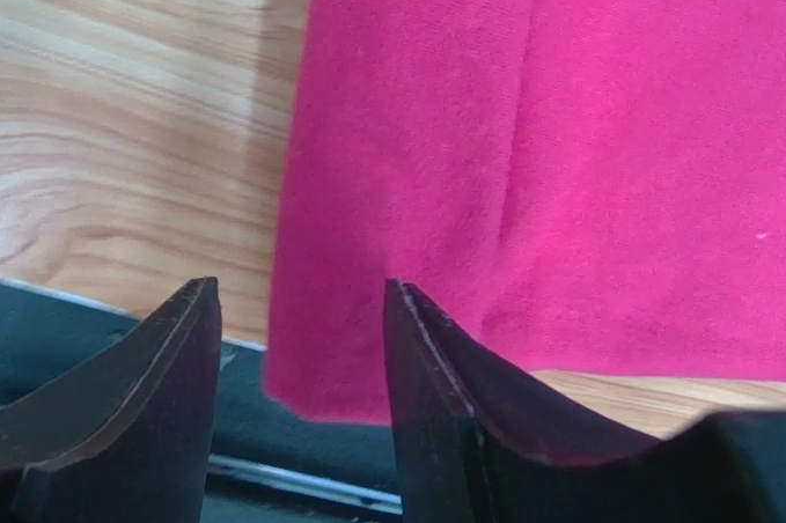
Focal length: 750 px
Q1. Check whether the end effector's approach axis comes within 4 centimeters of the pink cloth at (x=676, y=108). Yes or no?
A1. No.

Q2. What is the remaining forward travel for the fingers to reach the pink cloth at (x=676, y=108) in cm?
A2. 6.2

